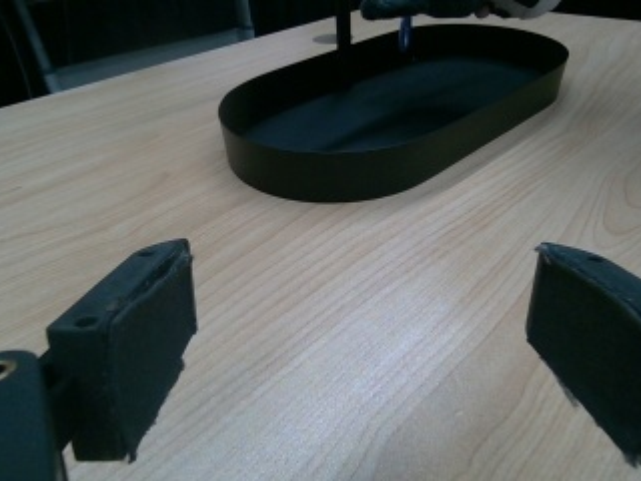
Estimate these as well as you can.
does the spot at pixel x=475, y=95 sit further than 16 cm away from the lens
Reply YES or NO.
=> YES.
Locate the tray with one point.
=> x=335, y=167
